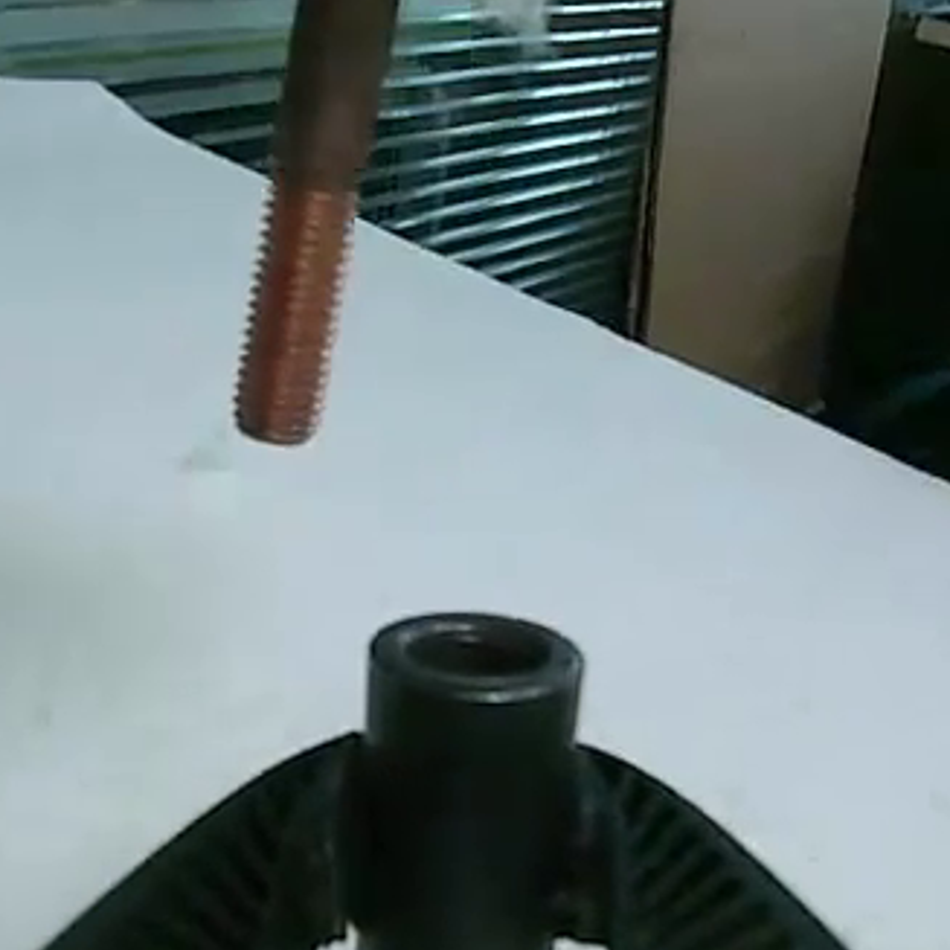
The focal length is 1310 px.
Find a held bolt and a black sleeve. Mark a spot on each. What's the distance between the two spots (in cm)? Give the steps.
Held bolt: pixel (303, 213), depth: about 12.2 cm
Black sleeve: pixel (475, 829), depth: about 11.8 cm
Gap across the image: about 5.9 cm
Depth gap = 12.2 - 11.8 = 0.4 cm
Straight-line distance = sqrt(gap across the image^2 + depth gap^2) = sqrt(5.9^2 + 0.4^2) = 5.9 cm
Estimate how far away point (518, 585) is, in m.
0.373
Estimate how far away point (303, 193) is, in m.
0.121
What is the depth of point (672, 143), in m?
1.139
